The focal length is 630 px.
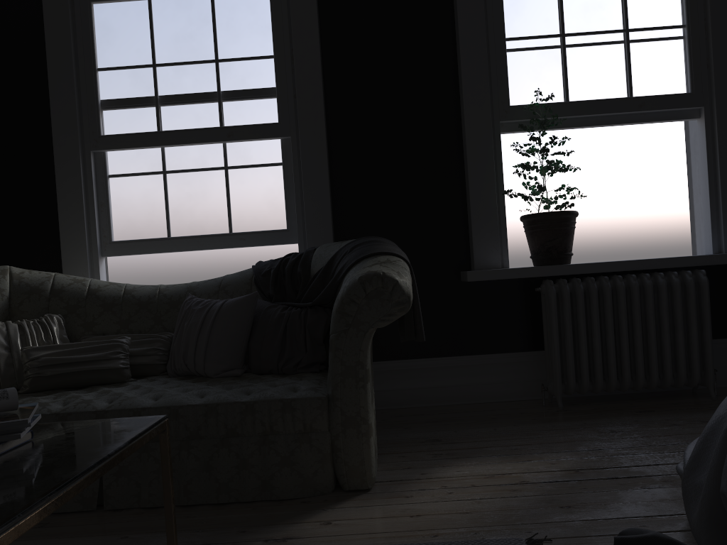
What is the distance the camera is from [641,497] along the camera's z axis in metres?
2.43

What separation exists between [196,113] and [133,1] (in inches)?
34.4

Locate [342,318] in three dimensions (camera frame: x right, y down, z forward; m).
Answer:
(-0.09, 0.15, 2.70)

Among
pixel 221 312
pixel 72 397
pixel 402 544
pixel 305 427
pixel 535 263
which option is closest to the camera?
pixel 402 544

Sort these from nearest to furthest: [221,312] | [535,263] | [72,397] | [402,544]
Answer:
[402,544] → [72,397] → [221,312] → [535,263]

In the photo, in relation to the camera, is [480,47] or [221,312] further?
[480,47]

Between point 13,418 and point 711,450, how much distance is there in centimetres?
196

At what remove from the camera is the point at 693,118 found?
14.0 ft

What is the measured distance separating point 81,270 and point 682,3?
443cm

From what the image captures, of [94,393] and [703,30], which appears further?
[703,30]

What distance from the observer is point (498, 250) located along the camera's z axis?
421 cm

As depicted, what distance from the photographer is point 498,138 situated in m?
4.23

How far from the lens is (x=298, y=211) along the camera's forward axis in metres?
4.26

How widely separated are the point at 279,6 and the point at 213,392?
2.75 metres

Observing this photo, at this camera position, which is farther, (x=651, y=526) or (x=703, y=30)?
(x=703, y=30)

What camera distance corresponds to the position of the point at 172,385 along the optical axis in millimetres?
3124

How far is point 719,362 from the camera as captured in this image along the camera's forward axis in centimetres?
432

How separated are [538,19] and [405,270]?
241 cm

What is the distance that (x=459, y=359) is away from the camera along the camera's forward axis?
14.3ft

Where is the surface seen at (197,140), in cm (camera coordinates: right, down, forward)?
(-112, -98, 426)

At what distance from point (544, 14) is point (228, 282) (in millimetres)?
2750

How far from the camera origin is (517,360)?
4.34 m

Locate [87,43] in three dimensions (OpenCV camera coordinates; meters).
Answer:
(-1.87, -1.63, 4.26)
